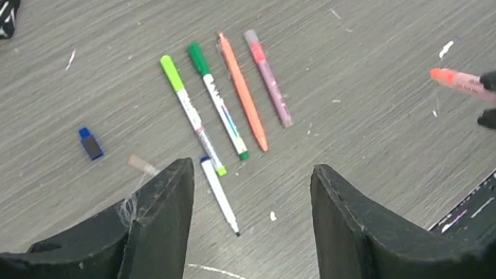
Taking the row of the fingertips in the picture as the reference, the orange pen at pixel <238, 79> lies above it.
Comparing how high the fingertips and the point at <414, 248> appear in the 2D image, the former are higher.
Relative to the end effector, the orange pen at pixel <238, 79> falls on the left.
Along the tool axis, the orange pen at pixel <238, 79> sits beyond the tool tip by 9 inches.
